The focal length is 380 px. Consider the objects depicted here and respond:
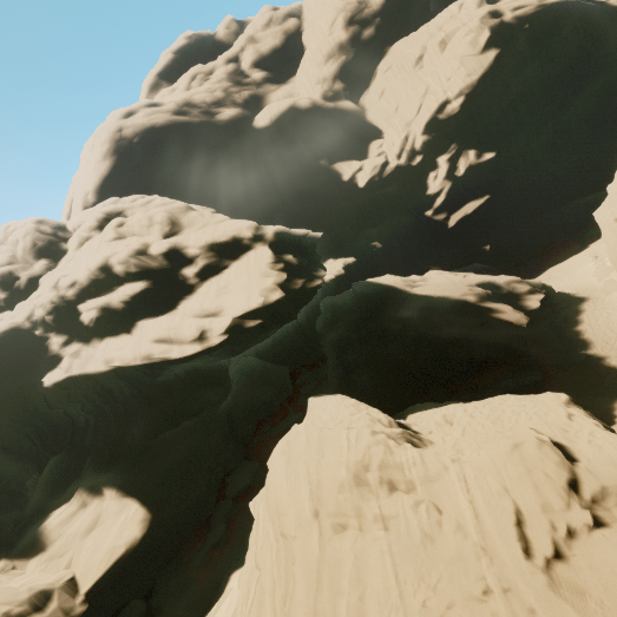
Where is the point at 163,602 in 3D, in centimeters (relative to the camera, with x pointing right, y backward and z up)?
(-796, -2083, -1609)

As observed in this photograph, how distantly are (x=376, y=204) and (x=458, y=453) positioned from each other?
57.2 metres

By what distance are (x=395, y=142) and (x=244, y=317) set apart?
5109 cm

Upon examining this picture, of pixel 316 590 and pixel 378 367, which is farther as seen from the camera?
pixel 378 367

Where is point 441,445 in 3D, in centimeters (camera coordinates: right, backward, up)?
(530, -1511, -544)

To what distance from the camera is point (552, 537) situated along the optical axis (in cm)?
1042

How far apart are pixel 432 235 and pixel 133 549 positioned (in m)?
54.1

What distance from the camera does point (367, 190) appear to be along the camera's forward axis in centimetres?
6439

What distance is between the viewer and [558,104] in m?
56.0

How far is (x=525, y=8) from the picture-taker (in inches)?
2127

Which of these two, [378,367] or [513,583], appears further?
[378,367]

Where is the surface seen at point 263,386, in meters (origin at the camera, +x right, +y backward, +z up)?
(-4.87, -41.04, -8.44)

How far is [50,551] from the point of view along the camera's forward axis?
68.7 feet

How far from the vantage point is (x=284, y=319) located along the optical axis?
24.8 m

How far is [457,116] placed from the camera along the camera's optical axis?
186ft

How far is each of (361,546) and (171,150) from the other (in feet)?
253

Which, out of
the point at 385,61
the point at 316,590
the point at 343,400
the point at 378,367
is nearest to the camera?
the point at 316,590

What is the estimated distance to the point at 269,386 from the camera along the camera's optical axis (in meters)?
41.8

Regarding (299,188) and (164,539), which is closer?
(164,539)

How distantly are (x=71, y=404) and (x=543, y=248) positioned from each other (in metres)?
65.4

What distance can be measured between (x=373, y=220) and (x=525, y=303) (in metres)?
35.8

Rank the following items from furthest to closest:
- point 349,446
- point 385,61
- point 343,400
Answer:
point 385,61
point 343,400
point 349,446

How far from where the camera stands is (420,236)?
59588mm
